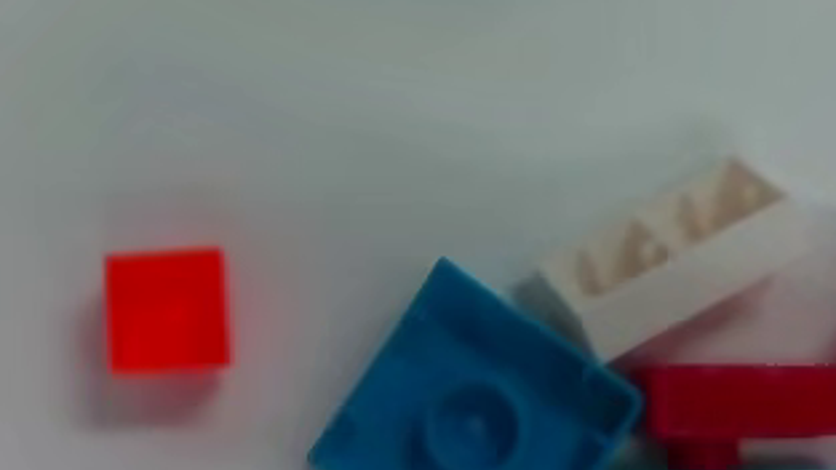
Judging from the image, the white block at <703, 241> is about 3 cm long.
